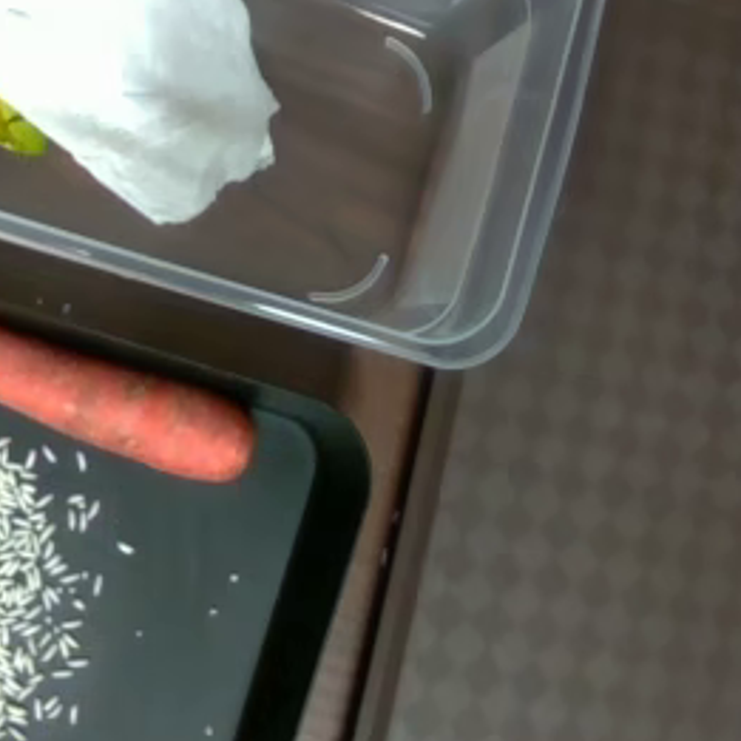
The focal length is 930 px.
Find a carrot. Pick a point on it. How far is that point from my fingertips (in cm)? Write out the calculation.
Where the fingertips would meet: at (324, 574), depth: about 9.5 cm
Carrot: at (140, 415), depth: about 28.4 cm
Ahead = object depth - fingertip depth = 28.4 - 9.5 = 18.9 cm
Right of the fingertips: about -5.8 cm
Down from the fingertips: about 1.8 cm
Distance = sqrt(ahead^2 + right^2 + down^2) = sqrt(18.9^2 + (-5.8)^2 + 1.8^2) = 19.9 cm
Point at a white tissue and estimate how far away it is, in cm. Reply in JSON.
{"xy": [103, 24], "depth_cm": 29.1}
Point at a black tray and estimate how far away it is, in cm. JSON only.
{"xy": [217, 671], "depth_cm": 30.3}
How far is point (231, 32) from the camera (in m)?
0.297
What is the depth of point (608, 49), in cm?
35.4
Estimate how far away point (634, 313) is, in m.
0.343
